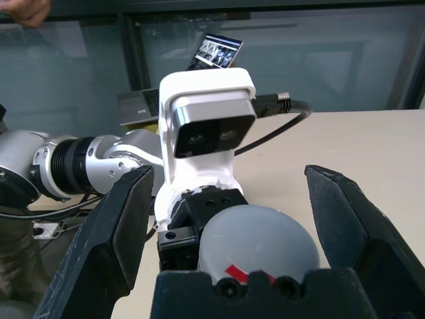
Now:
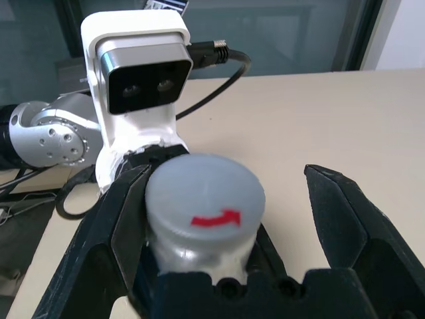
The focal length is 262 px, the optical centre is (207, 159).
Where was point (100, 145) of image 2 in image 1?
[162, 181]
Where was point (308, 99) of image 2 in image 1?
[364, 138]
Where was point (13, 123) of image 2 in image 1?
[89, 154]
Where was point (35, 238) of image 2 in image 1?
hidden
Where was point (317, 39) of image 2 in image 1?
[371, 75]
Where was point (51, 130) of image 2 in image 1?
[120, 163]
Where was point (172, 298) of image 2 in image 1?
on the gripper
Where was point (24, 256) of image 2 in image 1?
hidden
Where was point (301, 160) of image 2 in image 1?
hidden
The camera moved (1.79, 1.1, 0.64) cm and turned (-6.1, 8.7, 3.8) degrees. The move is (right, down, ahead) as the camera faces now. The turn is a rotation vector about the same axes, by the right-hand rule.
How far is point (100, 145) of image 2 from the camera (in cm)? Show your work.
Same point in image 1: (162, 181)
Lens distortion: small
Corrected for the turn = (162, 181) rotated by (6.1, -8.7, -3.8) degrees = (121, 158)
Disparity in x = 121 - 100 = 21 px
Pixels from centre = 121 - 207 = -86 px
Depth = (focal length * move right - pixels from centre * move ahead) / disparity = (262 * 1.79 - (-86) * 0.64) / 21 = (468.98 - (-55.04)) / 21 = 524.02 / 21 = 25.0 cm
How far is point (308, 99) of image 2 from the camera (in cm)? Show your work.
Same point in image 1: (364, 138)
Lens distortion: small
Corrected for the turn = (364, 138) rotated by (6.1, -8.7, -3.8) degrees = (314, 104)
Disparity in x = 314 - 308 = 6 px, too small to triangulate
Estimated depth: about 59.3 cm
